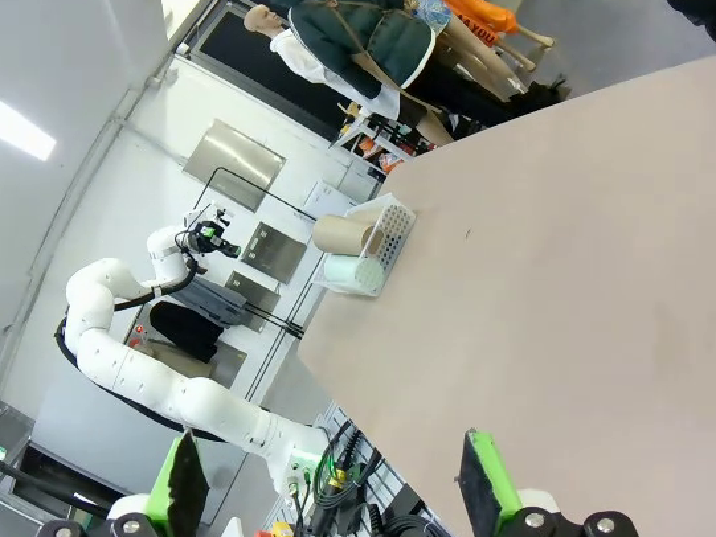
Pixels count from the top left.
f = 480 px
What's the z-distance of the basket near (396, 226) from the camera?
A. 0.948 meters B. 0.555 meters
A.

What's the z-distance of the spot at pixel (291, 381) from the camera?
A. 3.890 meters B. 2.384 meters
A.

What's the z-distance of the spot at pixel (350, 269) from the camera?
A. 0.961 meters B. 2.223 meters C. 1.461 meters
A.

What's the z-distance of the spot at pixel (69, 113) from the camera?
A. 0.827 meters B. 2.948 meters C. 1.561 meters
B.

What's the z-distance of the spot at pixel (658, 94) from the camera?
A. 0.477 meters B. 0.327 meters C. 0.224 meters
A.

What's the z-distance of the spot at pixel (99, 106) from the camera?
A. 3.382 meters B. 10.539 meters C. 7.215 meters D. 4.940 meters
A.

